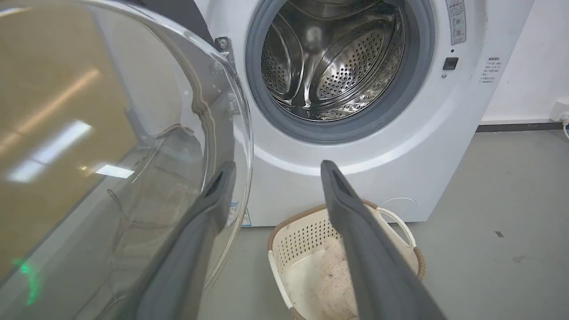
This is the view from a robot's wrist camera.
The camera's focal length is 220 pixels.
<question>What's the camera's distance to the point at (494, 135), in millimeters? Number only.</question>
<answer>1010</answer>
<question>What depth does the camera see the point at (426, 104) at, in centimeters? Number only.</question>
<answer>44</answer>
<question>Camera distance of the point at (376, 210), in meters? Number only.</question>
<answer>0.53</answer>
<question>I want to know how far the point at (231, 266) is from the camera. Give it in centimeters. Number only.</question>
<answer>60</answer>
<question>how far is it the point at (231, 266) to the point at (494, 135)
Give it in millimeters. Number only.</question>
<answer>1302</answer>
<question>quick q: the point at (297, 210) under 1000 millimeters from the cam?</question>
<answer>yep</answer>
